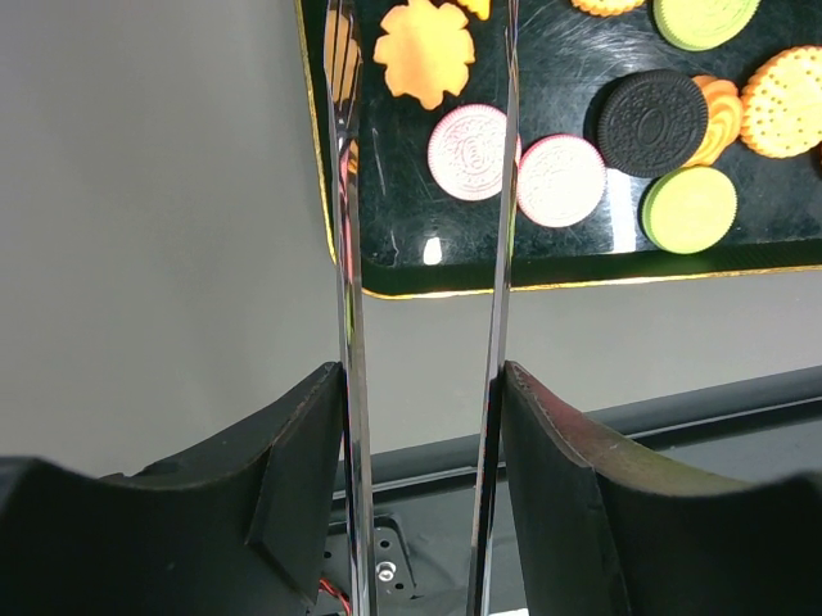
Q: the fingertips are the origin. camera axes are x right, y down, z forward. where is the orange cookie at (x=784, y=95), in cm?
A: (16.9, -11.8, 8.0)
